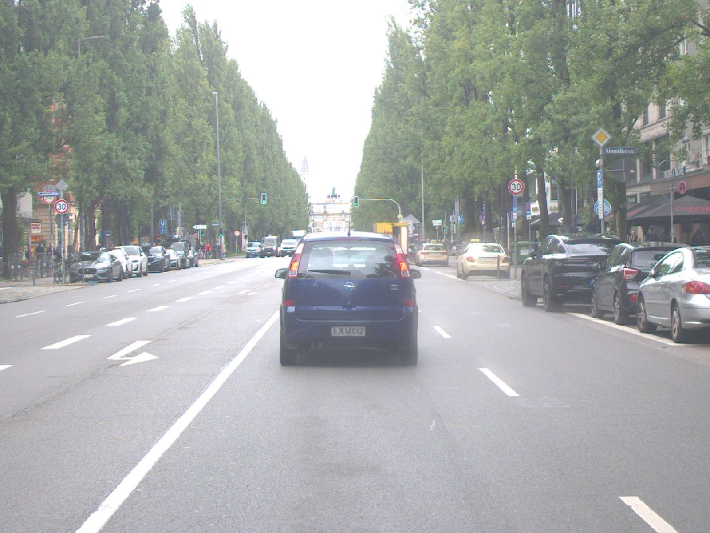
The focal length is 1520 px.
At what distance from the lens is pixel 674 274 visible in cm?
2417

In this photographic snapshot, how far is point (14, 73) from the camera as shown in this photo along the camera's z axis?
67.0 metres

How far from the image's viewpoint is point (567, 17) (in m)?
61.1

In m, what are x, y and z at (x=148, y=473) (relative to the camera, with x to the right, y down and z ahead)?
(-1.34, 1.33, 9.90)

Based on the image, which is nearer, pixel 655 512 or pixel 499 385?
pixel 655 512

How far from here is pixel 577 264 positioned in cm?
3151

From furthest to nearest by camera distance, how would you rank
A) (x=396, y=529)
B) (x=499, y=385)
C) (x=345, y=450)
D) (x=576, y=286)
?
(x=576, y=286)
(x=499, y=385)
(x=345, y=450)
(x=396, y=529)

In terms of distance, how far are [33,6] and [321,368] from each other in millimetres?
58743

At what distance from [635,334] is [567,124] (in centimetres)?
3108

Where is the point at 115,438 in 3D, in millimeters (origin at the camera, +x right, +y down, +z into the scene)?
(-1823, 1296, 11563)

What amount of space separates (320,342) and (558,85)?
46497 mm

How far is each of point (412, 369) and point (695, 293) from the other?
590 centimetres

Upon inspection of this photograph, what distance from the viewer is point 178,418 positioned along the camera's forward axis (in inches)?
511

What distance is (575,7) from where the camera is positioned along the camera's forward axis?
197 feet

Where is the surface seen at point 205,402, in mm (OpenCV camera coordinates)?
(-1397, 1259, 14169)

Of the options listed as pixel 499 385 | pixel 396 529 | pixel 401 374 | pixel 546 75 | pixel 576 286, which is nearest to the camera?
pixel 396 529

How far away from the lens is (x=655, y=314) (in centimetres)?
2468

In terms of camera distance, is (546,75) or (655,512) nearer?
(655,512)

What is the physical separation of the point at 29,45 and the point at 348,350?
52334mm

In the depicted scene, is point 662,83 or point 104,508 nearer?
point 104,508

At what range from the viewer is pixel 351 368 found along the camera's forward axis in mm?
17861

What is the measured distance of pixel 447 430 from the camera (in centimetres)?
1237

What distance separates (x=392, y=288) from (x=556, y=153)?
152 ft
